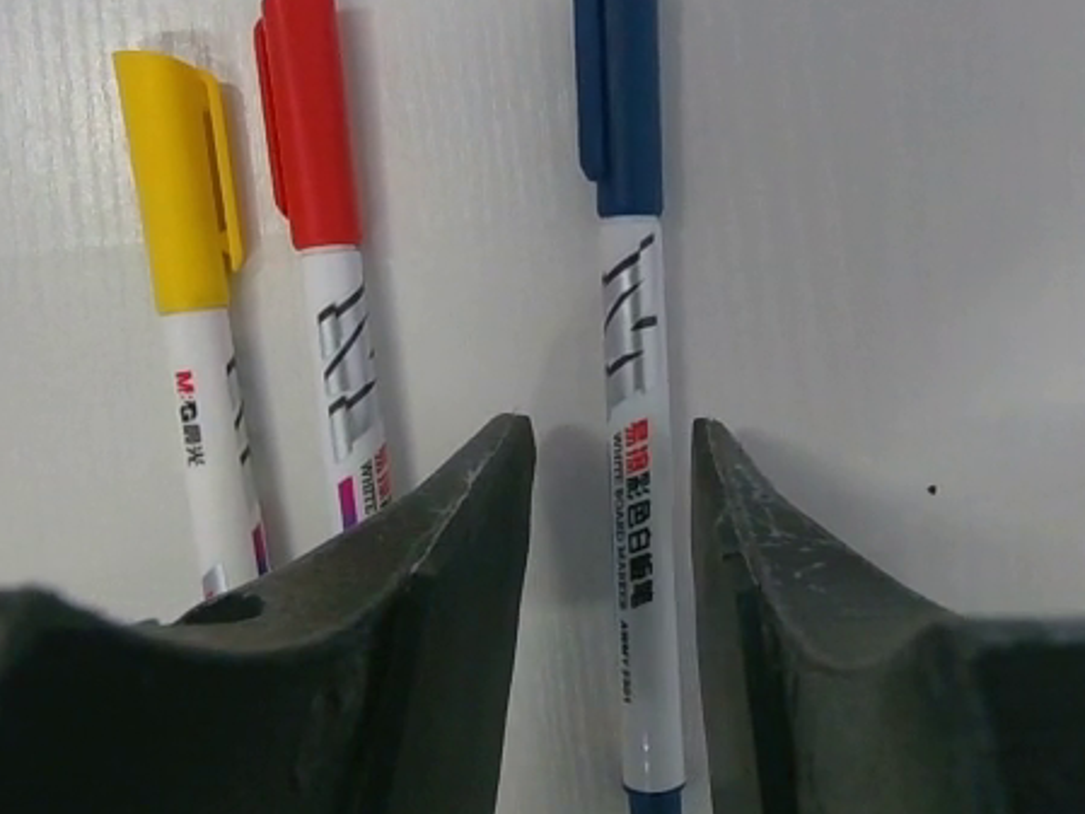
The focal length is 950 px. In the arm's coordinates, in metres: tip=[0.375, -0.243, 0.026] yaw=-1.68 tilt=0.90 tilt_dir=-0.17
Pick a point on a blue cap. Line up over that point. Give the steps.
Blue cap: at (617, 109)
Where the gripper would land: (655, 443)
Error right in the image ≈ -0.006 m
Error up in the image ≈ 0.054 m
Image right, in the arm's axes = (cos(yaw), sin(yaw)) = (cos(-1.68), sin(-1.68)) = (-0.109, -0.994)
Image up, in the arm's axes = (-sin(yaw), cos(yaw)) = (0.994, -0.109)
Move = error right × image right + error up × image up = -0.006 × (-0.109, -0.994) + 0.054 × (0.994, -0.109) = (0.054, 0.000) m
Goal = tip + move = (0.375, -0.243) + (0.054, 0.000) = (0.429, -0.243) m
Length of the move = √(0.054² + 0.000²) = 0.054 m
Lined up already (within 0.02 m)? 0.054 ≥ 0.02, so no
